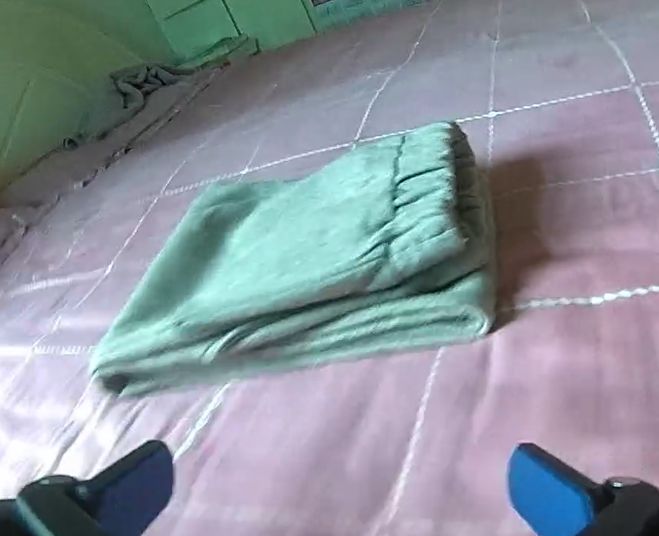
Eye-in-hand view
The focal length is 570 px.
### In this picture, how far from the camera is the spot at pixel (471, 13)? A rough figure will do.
The spot at pixel (471, 13) is at a depth of 1.00 meters.

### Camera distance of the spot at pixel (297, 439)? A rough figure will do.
The picture puts the spot at pixel (297, 439) at a depth of 0.31 meters.

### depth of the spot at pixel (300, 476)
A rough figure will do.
From the lens, the spot at pixel (300, 476) is about 0.29 meters away.

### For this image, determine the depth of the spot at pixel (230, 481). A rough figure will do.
As far as I can tell, the spot at pixel (230, 481) is 0.31 meters from the camera.

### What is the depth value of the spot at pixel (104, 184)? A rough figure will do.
The picture puts the spot at pixel (104, 184) at a depth of 1.00 meters.

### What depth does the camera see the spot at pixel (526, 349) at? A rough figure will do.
The distance between the lens and the spot at pixel (526, 349) is 0.30 meters.

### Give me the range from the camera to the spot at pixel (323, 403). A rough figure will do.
The spot at pixel (323, 403) appears at a camera distance of 0.33 meters.

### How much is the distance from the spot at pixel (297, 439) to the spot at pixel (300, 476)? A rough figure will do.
The real-world distance between the spot at pixel (297, 439) and the spot at pixel (300, 476) is approximately 0.03 meters.

